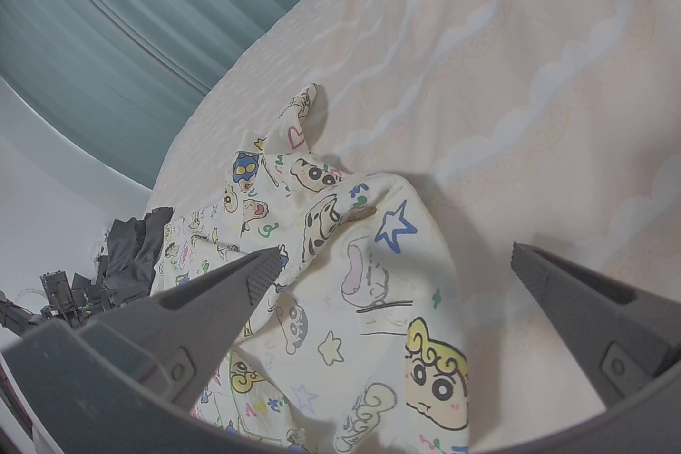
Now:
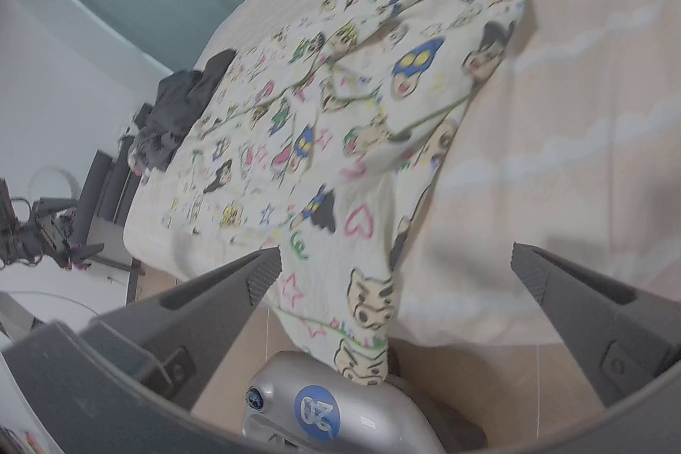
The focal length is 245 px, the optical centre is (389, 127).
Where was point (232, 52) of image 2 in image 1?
[169, 210]
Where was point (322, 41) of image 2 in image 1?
hidden
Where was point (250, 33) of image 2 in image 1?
[188, 180]
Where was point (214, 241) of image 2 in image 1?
out of view
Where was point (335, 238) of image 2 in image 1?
out of view
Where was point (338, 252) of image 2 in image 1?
out of view
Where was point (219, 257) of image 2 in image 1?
out of view
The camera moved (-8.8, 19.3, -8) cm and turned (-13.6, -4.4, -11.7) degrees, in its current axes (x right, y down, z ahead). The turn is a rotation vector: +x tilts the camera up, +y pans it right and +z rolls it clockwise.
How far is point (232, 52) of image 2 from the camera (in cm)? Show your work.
In image 1: (169, 210)
Lens distortion: too large to triangulate
Estimated depth ≈ 62.3 cm
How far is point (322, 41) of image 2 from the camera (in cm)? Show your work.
In image 1: hidden, so can't triangulate
Estimated depth ≈ 32.2 cm
